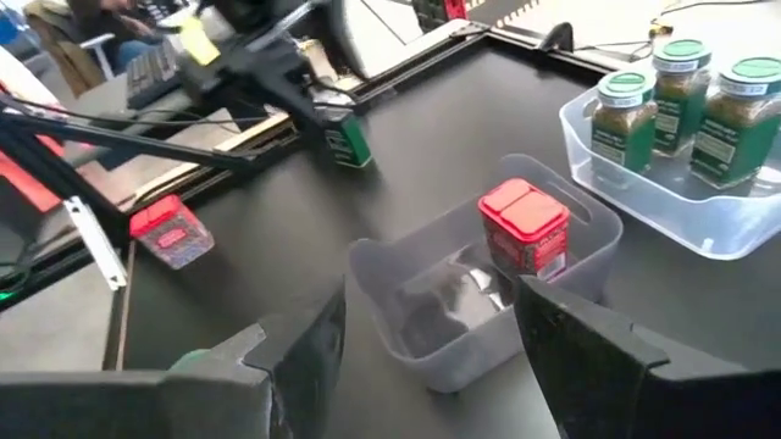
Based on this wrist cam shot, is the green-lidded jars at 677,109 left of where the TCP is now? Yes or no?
No.
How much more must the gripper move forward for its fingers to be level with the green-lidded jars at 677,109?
Approx. 11.8 inches.
